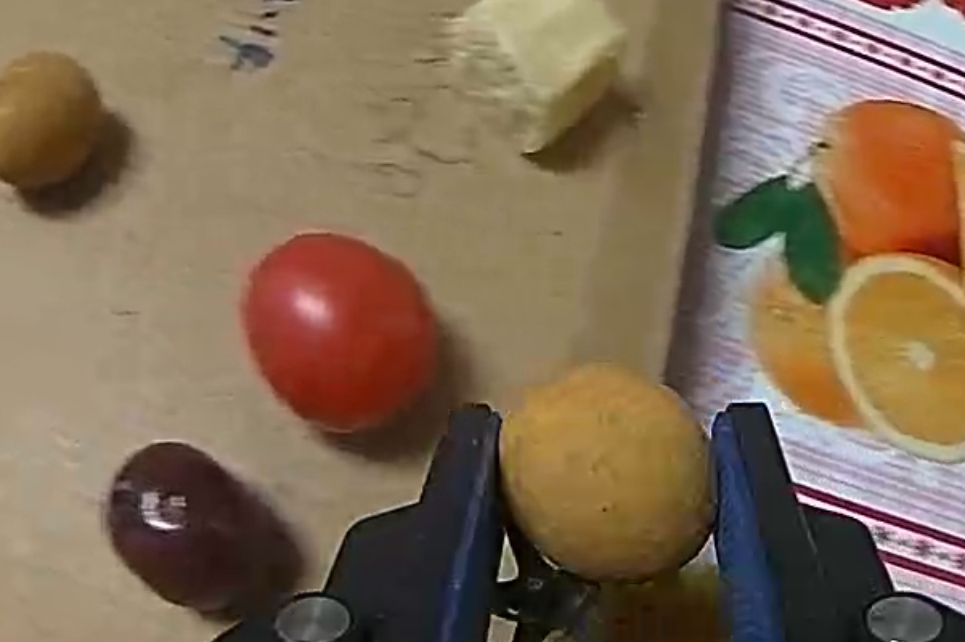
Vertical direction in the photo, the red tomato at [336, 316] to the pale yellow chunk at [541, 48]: up.
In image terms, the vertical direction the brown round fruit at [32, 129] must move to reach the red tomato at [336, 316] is down.
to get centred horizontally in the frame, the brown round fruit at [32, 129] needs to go right.
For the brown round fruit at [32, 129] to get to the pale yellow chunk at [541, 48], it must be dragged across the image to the right.
